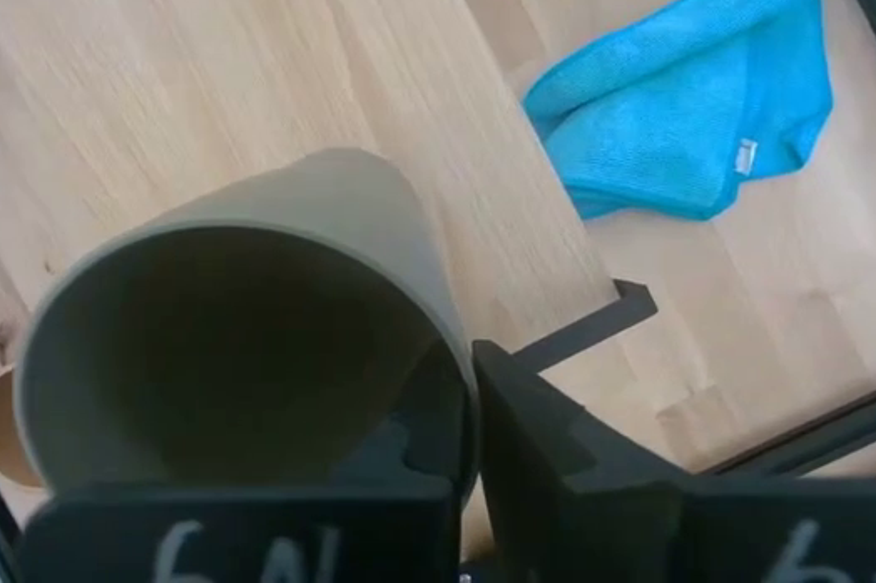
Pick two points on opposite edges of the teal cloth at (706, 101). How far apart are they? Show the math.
Physical span ~ 12.2 cm
Endpoints: (657, 13), (749, 179)
Span in the image = sqrt((749 - 657)**2 + (179 - 13)**2) = 190 px
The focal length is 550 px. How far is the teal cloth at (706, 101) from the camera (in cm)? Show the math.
Depth = focal length * physical span / span in the image = 550 * 12.2 / 190 = 35.3 cm
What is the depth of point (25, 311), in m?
0.411
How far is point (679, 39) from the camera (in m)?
0.336
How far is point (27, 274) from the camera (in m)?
0.408
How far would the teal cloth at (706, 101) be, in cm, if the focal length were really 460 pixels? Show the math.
Depth = focal length * physical span / span in the image = 460 * 12.2 / 190 = 29.5 cm
